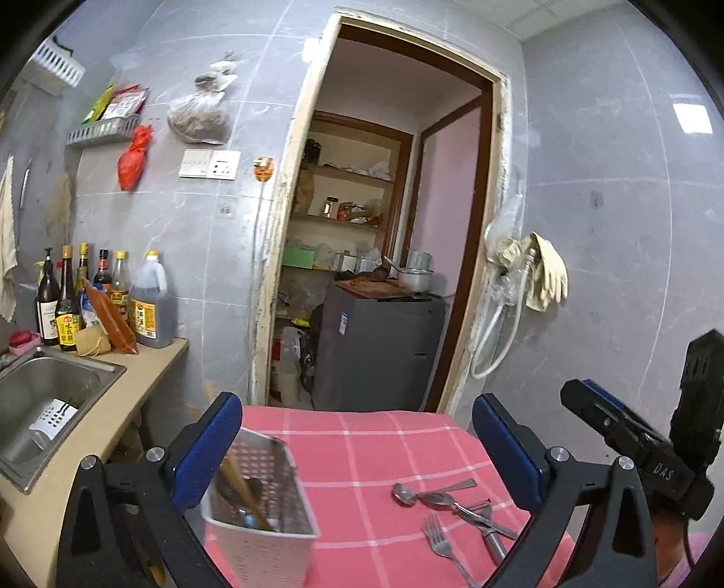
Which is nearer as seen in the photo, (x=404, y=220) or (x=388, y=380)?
(x=388, y=380)

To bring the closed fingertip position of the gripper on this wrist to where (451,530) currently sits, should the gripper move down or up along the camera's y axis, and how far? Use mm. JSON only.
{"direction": "down", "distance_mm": 256}

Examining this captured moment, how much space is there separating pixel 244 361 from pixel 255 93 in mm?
797

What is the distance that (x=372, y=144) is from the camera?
6.390 ft

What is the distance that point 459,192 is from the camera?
132.8 cm

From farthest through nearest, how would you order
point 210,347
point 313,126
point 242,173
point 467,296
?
point 313,126 > point 467,296 > point 210,347 > point 242,173

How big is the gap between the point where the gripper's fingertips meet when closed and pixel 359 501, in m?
0.299

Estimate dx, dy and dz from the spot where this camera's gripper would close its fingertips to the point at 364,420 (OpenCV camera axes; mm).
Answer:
(12, 163, 369)

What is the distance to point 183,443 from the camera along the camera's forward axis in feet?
0.231

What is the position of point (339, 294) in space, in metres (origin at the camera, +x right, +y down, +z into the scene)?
(-0.093, -0.105, 1.401)

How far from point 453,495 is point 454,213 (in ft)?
4.501

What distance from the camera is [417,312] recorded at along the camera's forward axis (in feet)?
4.272

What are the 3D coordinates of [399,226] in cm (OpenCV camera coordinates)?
(31.2, -66.5, 200.0)

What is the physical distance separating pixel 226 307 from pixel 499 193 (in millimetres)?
979

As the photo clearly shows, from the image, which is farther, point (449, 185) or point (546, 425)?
point (449, 185)

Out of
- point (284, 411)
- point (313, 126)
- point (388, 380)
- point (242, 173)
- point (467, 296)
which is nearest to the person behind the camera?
point (284, 411)

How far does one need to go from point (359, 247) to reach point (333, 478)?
6.424 feet

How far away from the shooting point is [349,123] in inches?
67.71

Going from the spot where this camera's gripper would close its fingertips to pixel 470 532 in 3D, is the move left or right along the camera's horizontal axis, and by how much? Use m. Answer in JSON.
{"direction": "right", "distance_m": 0.153}

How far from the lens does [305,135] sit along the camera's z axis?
679 millimetres

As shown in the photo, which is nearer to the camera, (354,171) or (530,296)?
(530,296)

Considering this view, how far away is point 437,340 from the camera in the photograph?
1379 mm

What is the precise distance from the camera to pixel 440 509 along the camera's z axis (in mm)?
318

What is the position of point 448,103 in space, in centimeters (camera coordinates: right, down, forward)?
(60.5, -140.9, 138.2)

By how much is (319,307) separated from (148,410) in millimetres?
1245

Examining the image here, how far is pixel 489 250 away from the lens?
2.826 feet

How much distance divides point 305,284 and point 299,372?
2.184ft
